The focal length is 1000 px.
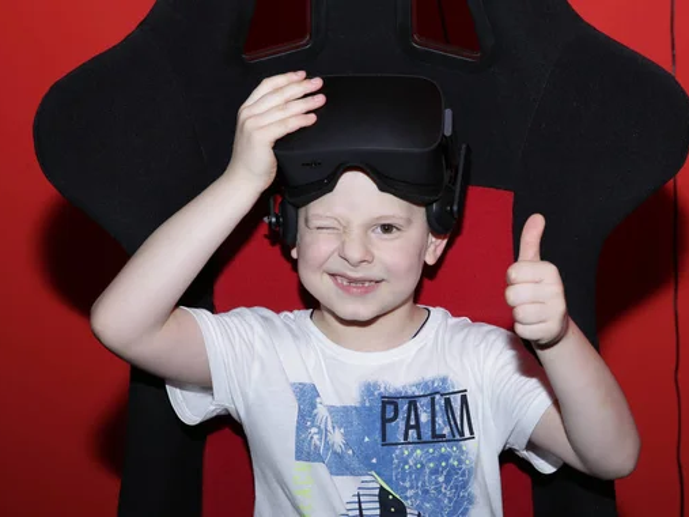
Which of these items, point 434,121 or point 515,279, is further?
point 434,121

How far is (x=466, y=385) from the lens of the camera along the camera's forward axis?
1.22 meters

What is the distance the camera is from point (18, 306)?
178 centimetres

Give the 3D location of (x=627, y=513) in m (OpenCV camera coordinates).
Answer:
(0.51, 0.46, 1.81)

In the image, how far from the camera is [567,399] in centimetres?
104

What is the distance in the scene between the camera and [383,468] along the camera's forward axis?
3.94ft

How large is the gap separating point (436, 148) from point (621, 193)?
0.21 m

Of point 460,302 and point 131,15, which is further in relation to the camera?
point 131,15

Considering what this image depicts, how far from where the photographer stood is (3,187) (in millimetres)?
1735

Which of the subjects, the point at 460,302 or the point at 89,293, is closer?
the point at 460,302

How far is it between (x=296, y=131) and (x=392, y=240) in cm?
17

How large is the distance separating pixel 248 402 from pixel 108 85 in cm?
41

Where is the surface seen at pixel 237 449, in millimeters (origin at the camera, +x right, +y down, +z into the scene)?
(-144, 256, 1337)

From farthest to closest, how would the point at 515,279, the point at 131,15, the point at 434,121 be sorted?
1. the point at 131,15
2. the point at 434,121
3. the point at 515,279

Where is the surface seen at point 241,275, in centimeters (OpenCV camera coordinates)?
(-14, 2, 134)

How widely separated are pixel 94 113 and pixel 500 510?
675 mm

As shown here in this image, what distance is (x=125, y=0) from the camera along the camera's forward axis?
1.62m

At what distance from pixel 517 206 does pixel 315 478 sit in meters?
0.42

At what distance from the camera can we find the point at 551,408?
113cm

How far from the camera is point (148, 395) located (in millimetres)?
1205

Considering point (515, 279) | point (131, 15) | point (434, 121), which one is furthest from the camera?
point (131, 15)

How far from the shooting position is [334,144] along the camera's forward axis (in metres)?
1.14

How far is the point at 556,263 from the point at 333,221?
0.87 feet
